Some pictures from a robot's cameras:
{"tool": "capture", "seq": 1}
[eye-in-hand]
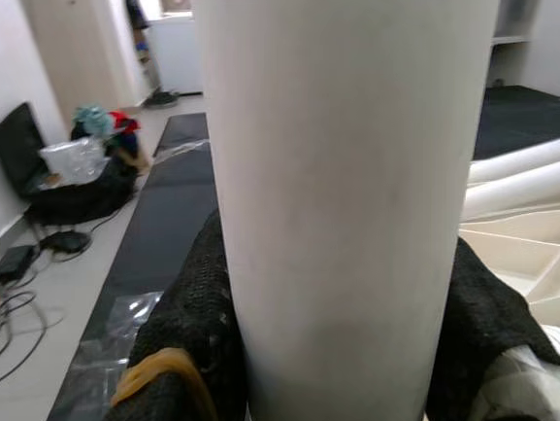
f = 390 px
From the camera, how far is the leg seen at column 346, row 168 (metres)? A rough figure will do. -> 0.05
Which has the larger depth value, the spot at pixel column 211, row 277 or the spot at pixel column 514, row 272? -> spot at pixel column 514, row 272
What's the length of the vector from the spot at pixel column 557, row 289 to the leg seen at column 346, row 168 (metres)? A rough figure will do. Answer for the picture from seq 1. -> 0.31
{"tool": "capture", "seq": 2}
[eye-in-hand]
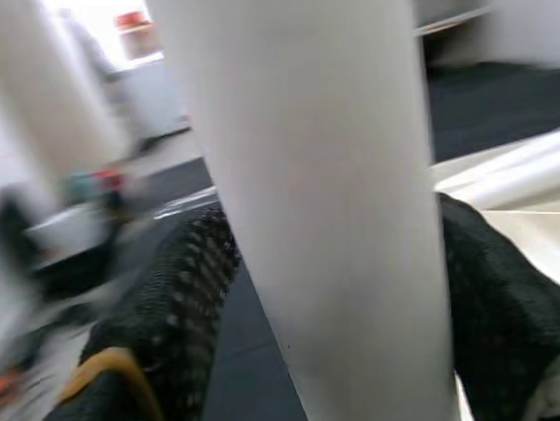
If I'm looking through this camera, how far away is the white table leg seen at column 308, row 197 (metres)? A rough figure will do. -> 0.06
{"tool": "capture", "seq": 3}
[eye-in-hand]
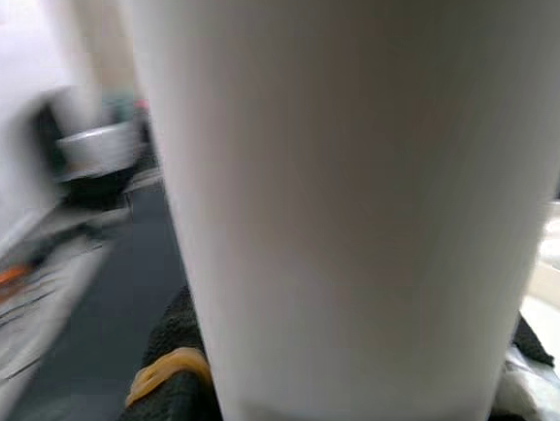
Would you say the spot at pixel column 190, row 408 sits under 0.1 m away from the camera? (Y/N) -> Y
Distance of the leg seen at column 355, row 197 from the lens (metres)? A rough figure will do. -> 0.05
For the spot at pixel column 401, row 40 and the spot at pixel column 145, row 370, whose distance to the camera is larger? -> spot at pixel column 145, row 370
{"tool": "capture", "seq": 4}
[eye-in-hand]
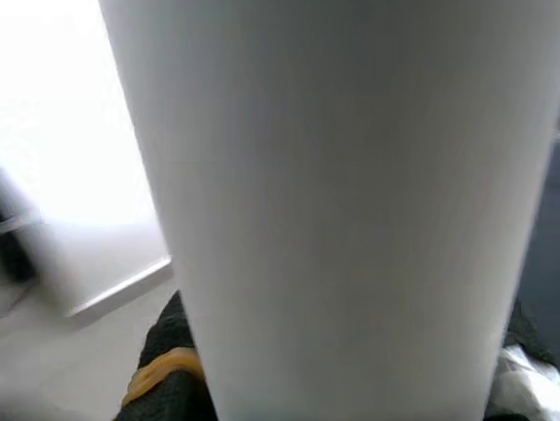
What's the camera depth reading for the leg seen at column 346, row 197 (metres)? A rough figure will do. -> 0.04
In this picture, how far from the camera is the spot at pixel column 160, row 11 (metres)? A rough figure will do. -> 0.04
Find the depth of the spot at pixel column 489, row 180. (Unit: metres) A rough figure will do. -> 0.04
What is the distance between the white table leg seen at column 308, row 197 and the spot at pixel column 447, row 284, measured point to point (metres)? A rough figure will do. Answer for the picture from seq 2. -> 0.03
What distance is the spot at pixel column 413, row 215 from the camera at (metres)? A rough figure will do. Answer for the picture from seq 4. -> 0.04
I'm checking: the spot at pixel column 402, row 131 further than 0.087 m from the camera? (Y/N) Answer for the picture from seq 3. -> N
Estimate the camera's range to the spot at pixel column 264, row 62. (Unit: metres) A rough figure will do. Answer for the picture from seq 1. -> 0.05
